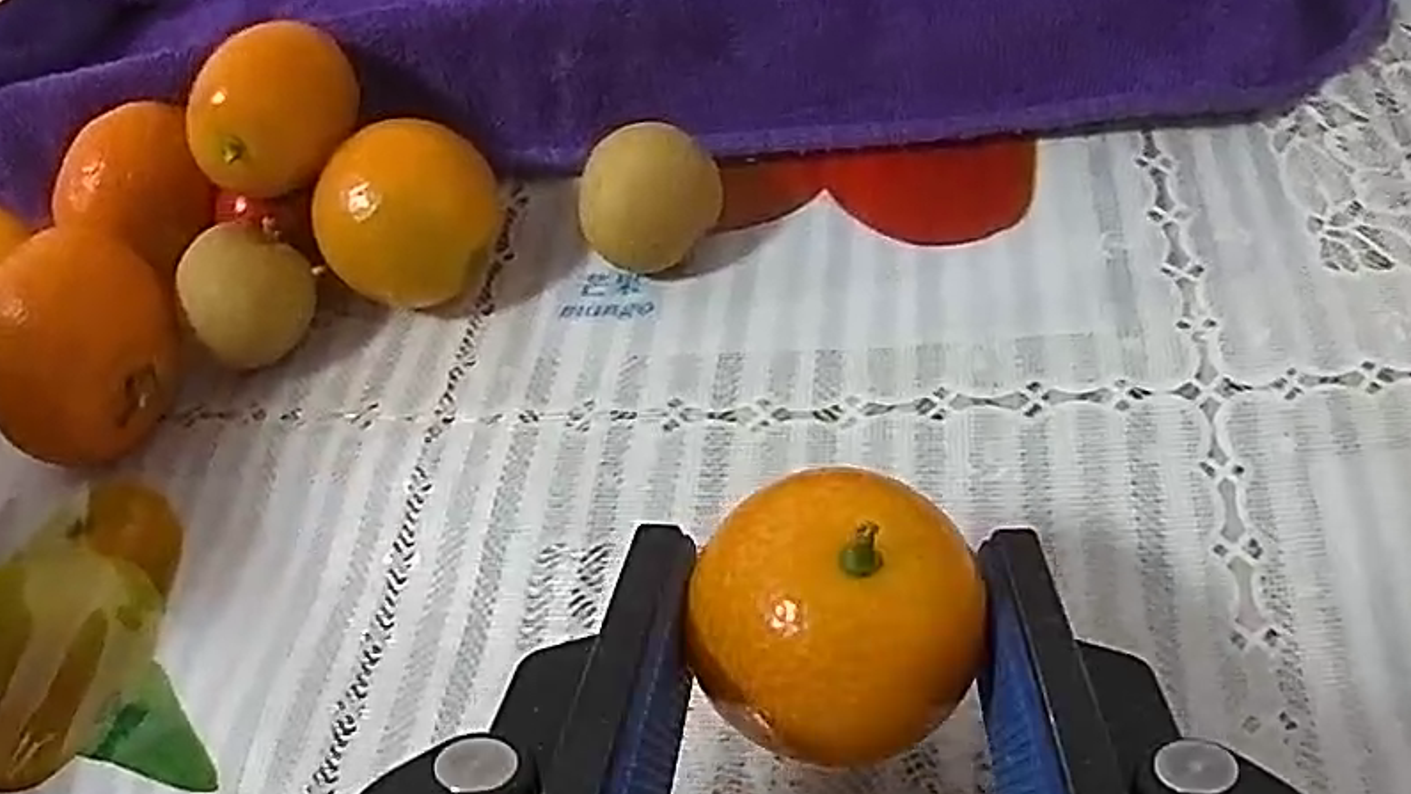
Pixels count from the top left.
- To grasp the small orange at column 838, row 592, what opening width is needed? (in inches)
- Roughly 1.2 in.
